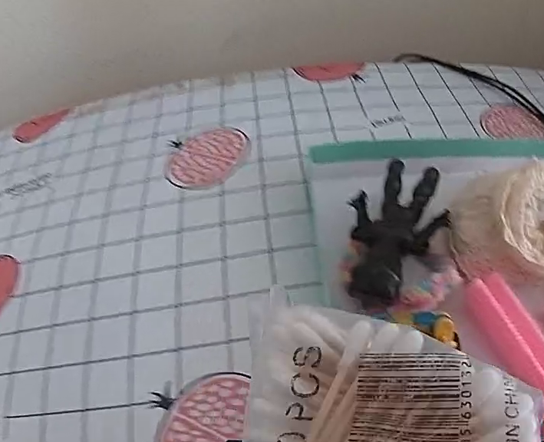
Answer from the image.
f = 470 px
Looking at this photo, what's the depth of point x=137, y=405? Measure in centimeters.
Depth: 23.1 centimetres.
camera to point x=466, y=415 distance pls
Measure in centimeters.
That's 8.5 centimetres.
Which lies at the greater depth: point x=522, y=201 or point x=118, y=150?
I think point x=118, y=150.
For this image, determine the depth of point x=487, y=295. Measure in centimeters.
22.3 centimetres or so.
